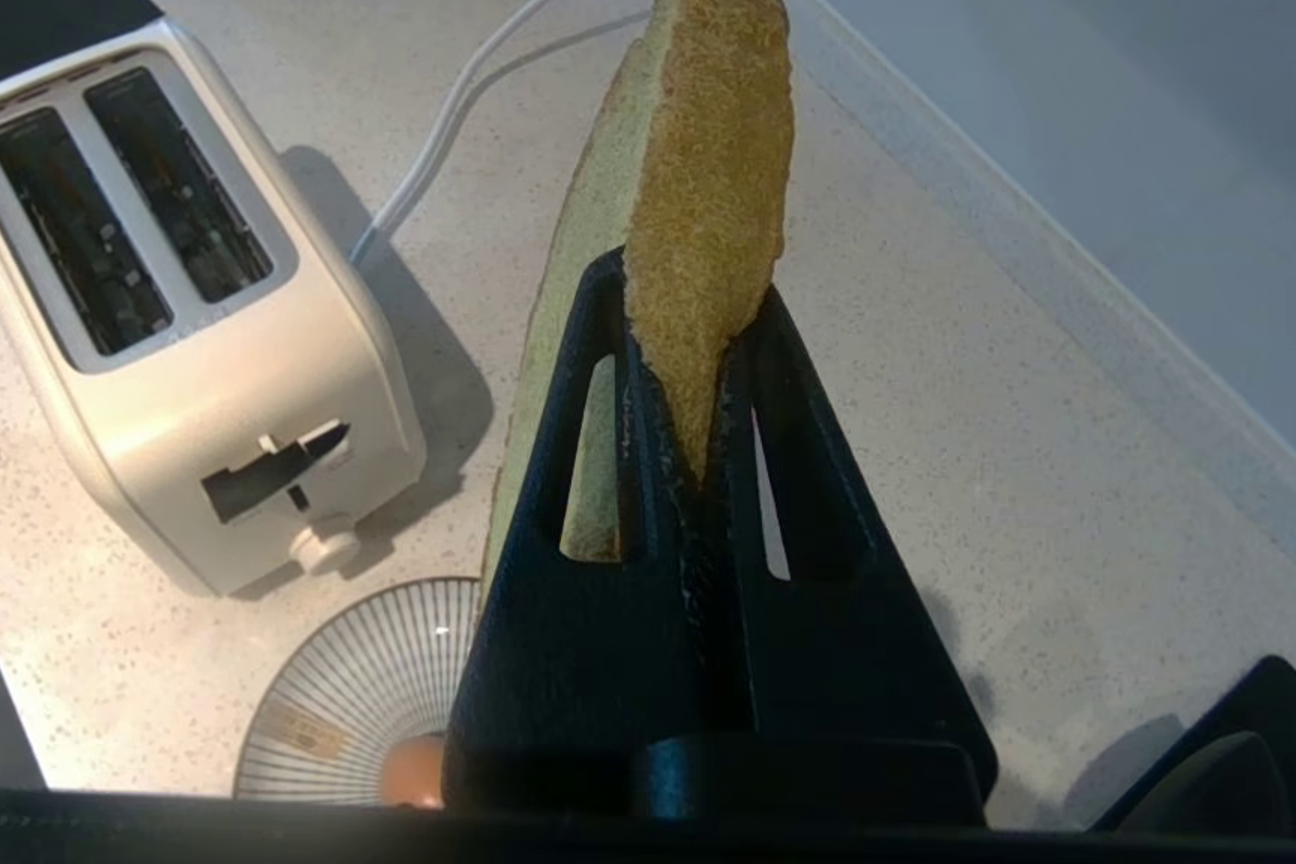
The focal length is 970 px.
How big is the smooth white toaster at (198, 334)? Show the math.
True span ≈ 26.0 cm
Edges: (69, 57), (311, 574)
Span in the image = √((311 - 69)² + (574 - 57)²) = 571 px
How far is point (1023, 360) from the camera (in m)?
0.59
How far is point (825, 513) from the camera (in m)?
0.09
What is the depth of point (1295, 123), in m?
0.44
